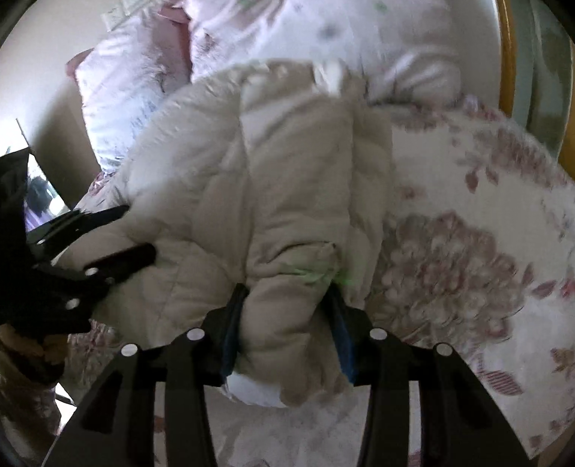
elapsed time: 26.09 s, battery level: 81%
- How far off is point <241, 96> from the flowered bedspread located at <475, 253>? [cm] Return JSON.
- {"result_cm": 22.4}
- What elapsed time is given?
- 26.09 s
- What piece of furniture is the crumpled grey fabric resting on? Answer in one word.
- Bed
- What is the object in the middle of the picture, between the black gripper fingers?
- It is a crumpled piece of plain grey cloth.
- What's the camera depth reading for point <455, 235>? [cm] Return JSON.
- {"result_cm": 15.3}
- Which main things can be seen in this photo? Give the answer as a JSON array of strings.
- ["grey cloth", "black gripper", "floral bedding", "pillow"]
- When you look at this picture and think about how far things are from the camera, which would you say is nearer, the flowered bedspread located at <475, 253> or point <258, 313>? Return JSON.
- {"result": "point <258, 313>"}
